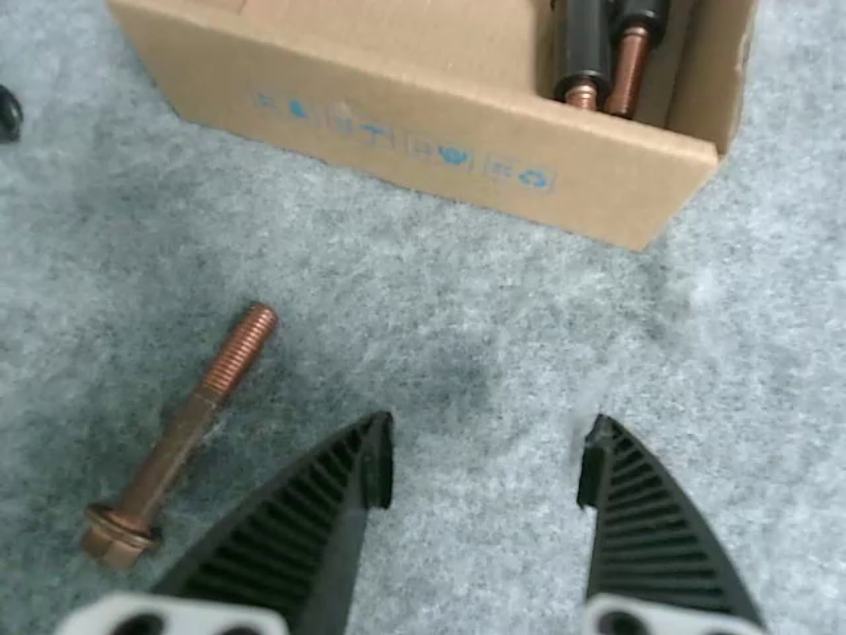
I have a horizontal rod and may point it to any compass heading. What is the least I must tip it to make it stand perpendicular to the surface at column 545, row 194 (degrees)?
1
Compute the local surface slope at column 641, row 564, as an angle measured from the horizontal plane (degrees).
57
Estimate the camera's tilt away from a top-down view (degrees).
17
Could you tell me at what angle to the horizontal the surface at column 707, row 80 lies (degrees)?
86
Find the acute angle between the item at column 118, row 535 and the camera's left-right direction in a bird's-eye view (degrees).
67
